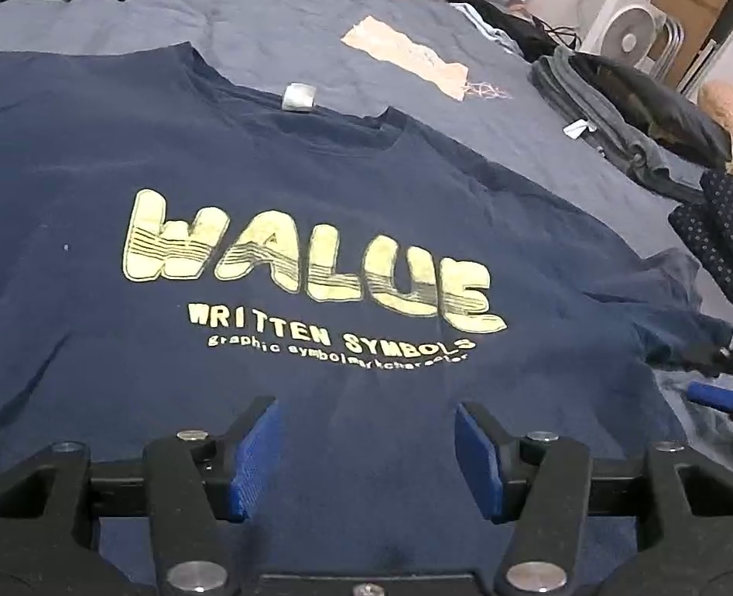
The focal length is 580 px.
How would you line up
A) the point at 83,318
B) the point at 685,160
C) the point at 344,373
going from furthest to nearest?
1. the point at 685,160
2. the point at 344,373
3. the point at 83,318

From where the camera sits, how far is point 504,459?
9.9 centimetres

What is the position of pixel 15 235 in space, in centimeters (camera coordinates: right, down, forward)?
(-16.8, -2.8, 24.0)

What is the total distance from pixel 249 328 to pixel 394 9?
0.903 m

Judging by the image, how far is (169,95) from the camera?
38.1 cm

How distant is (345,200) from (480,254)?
10.4 centimetres

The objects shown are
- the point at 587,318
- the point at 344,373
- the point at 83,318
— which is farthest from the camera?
the point at 587,318

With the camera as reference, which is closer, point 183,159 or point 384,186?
point 183,159

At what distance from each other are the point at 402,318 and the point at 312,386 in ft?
0.286

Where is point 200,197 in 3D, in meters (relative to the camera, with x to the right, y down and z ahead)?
(-0.096, -0.058, 0.324)

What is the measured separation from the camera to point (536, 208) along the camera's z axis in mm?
503

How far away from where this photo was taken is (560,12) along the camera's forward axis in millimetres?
1850

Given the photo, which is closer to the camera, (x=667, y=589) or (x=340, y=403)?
(x=667, y=589)

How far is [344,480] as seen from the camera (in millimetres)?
229

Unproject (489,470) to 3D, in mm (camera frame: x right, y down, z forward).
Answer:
(22, 31, 100)

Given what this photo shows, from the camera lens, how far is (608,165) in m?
0.770

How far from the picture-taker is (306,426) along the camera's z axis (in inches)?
9.56

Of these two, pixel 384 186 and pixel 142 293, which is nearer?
pixel 142 293

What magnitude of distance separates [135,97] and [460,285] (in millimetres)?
254

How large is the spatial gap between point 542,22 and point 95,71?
1910 millimetres

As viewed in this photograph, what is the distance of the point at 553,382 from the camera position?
1.124 ft

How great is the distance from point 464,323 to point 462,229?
4.23 inches

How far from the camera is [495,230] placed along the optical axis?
445 millimetres
